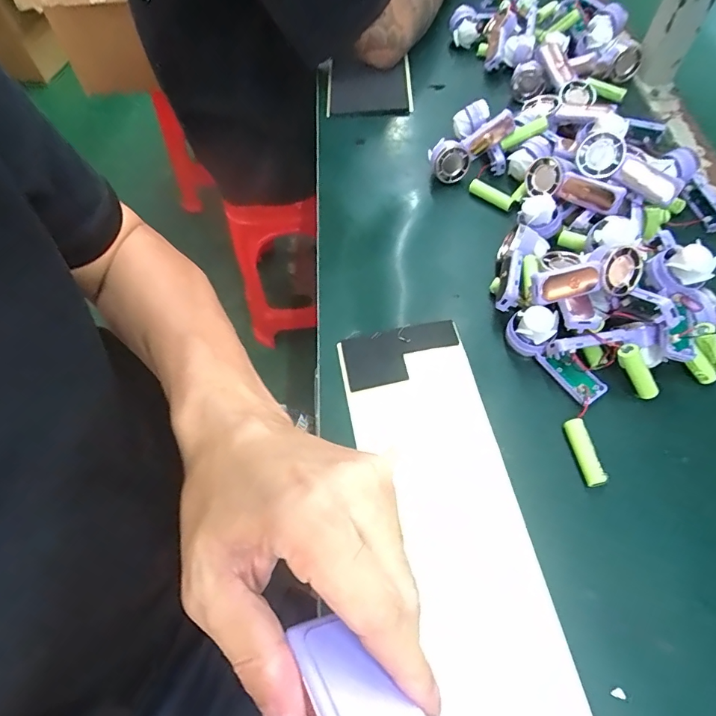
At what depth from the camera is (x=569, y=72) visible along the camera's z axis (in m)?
0.546

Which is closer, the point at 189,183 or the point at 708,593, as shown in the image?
the point at 708,593

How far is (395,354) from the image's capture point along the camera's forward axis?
0.405m

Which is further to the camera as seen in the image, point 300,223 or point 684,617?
point 300,223

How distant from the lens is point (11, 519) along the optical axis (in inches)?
9.83

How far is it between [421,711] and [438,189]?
1.595 ft

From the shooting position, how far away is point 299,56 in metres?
0.660

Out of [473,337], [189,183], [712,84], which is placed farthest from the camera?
[189,183]

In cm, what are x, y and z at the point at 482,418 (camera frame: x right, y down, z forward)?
(10.1, 4.9, 37.0)

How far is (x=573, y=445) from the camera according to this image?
0.350 meters

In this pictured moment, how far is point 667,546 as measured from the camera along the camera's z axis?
0.317 m

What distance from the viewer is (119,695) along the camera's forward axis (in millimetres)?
362

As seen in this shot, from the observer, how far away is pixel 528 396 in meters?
0.388

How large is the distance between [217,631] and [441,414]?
0.802 ft

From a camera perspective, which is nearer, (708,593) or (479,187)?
(708,593)

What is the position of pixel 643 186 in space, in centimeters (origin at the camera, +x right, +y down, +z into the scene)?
(25.8, -15.5, 41.4)

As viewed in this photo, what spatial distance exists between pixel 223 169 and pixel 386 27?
0.389 metres

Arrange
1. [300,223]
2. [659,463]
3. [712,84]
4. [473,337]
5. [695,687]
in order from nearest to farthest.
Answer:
[695,687]
[659,463]
[473,337]
[712,84]
[300,223]

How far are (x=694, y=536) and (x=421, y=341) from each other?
242 mm

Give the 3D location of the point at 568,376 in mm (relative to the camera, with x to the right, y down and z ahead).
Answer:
(174, 15, 378)

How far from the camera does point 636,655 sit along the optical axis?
28.8cm

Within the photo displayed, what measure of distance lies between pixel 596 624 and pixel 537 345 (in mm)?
202

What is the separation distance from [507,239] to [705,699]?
1.202ft
